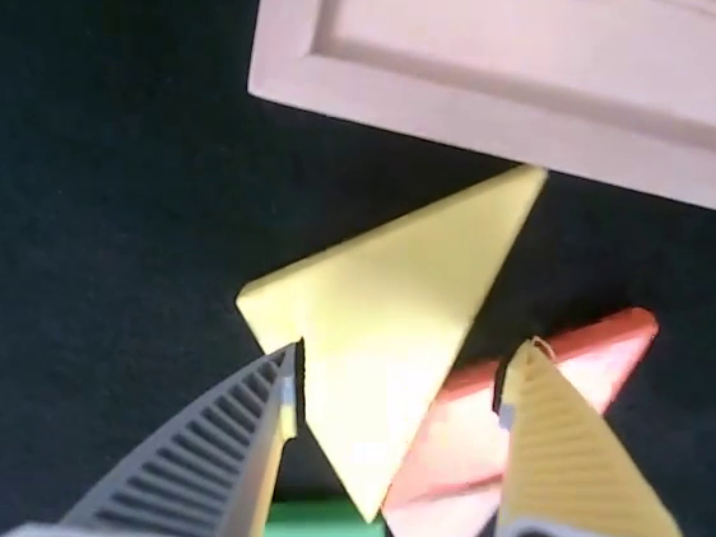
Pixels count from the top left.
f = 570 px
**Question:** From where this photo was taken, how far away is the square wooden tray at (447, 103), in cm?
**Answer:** 10.6 cm.

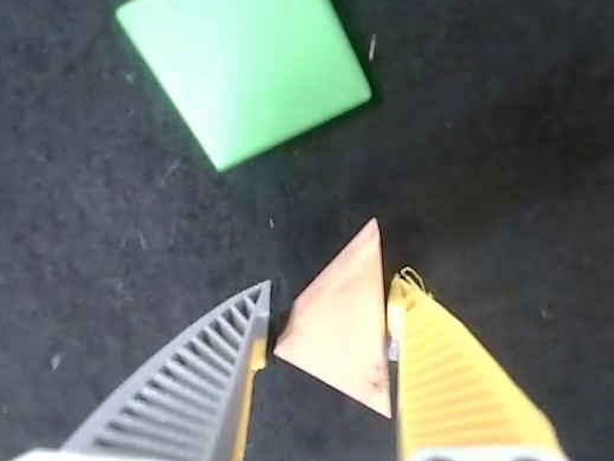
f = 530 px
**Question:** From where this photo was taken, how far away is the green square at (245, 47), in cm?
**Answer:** 10.6 cm.

